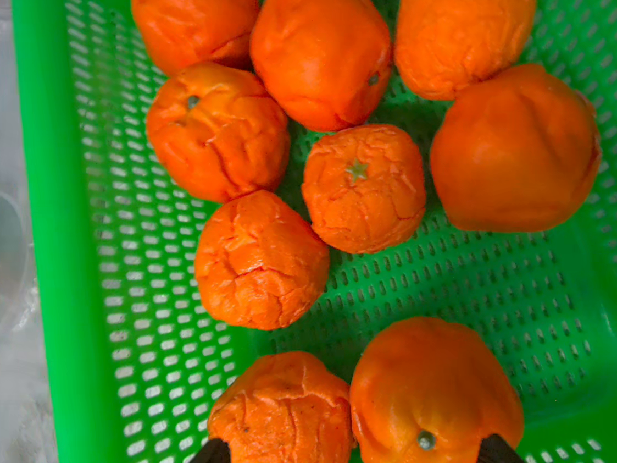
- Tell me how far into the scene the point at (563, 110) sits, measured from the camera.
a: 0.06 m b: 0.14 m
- b
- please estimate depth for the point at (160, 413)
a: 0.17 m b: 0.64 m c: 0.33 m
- a
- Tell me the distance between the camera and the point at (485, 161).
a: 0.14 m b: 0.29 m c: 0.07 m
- a
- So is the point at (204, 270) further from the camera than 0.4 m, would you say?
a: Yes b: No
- b
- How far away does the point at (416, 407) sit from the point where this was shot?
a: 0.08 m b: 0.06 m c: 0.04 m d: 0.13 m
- d
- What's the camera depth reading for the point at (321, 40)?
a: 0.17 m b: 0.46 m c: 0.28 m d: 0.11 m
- a
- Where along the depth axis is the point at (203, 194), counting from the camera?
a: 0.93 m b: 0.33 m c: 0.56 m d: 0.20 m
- d
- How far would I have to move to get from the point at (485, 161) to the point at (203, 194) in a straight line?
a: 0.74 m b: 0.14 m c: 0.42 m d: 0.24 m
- b
